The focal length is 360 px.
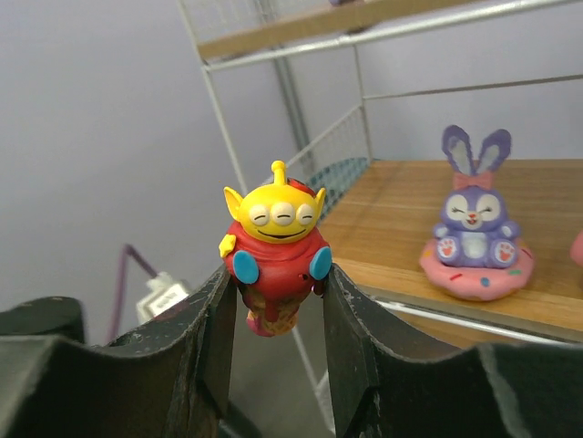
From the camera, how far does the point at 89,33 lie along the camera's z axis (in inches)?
21.59

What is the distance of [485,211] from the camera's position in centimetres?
20.9

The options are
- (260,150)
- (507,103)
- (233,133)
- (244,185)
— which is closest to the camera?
(244,185)

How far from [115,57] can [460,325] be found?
630 mm

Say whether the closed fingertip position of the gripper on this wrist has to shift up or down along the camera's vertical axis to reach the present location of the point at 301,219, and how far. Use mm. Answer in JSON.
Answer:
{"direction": "up", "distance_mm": 21}

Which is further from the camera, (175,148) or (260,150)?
(260,150)

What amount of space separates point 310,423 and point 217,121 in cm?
57.1

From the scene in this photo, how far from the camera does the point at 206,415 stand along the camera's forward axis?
7.9 cm

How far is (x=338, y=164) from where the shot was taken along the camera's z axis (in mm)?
832

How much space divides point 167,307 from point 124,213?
38.3 cm

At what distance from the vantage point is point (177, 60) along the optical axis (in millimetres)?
651

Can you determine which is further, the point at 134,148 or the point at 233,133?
the point at 233,133

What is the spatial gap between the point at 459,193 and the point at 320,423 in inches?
13.35

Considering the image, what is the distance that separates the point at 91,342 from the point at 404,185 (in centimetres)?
62.1

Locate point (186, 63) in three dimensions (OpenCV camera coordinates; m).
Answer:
(-0.197, -0.296, 0.664)

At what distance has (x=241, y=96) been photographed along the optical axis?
29.96 inches

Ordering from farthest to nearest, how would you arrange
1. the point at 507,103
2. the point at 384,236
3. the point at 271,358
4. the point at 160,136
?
the point at 160,136 → the point at 507,103 → the point at 271,358 → the point at 384,236

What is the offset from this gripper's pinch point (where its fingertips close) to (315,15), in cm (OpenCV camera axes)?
(1.4, -11.1, 0.7)

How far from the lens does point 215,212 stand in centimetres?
77.5

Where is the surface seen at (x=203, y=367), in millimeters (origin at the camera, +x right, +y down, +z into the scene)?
(-19, 31, 76)

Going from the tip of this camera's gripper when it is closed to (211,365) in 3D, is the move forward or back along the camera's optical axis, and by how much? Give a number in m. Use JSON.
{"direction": "back", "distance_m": 0.065}

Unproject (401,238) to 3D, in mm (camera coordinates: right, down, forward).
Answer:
(85, 13, 276)

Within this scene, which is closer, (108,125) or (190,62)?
(108,125)

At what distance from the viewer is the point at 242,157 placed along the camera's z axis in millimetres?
795

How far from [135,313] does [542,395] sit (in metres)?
0.757

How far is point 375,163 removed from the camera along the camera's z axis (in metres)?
0.400

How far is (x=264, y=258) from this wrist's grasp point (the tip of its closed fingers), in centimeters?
2.9
